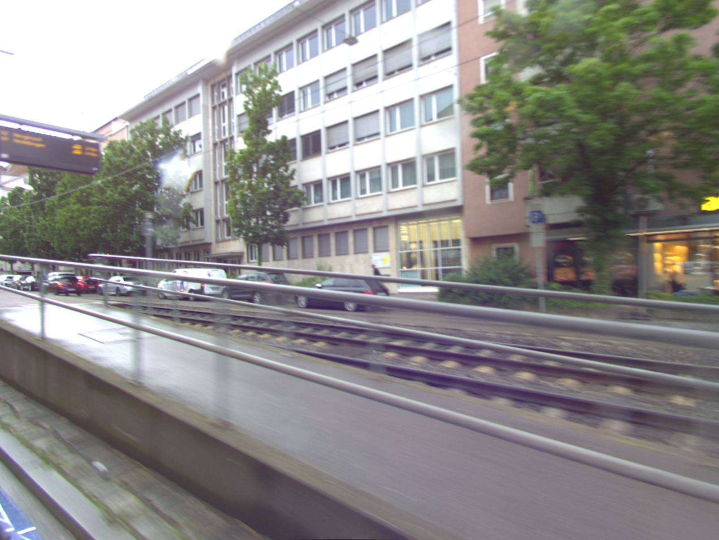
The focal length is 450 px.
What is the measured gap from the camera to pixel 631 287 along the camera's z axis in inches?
708

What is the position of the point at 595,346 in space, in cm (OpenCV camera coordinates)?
(465, 146, 904)

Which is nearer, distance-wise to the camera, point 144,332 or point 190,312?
point 144,332

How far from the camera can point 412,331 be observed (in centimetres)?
1154

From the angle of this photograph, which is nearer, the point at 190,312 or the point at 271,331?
the point at 271,331

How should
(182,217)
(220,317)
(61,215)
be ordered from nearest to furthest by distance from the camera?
1. (220,317)
2. (182,217)
3. (61,215)

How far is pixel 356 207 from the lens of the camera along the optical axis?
2605cm

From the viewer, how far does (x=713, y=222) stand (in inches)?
599

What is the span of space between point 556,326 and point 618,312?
2296 mm

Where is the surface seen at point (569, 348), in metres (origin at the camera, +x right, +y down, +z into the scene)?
(4.20, 1.53, 9.16)

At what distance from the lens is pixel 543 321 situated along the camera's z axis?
15275 mm

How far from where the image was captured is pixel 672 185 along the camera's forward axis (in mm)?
14381

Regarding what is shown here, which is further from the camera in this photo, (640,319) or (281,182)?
(281,182)

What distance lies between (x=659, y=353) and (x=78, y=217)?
40.7 m

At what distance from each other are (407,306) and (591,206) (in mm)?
8463

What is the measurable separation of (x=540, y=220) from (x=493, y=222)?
5330 millimetres

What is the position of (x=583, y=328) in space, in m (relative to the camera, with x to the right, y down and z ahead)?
(6.53, 1.66, 13.30)

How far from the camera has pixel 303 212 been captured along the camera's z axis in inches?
1136

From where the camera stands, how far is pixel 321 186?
27685mm

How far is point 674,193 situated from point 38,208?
55.4 meters

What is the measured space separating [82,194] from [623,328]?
129 ft

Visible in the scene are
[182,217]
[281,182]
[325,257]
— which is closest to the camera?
[281,182]

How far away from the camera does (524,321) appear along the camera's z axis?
15.5 meters
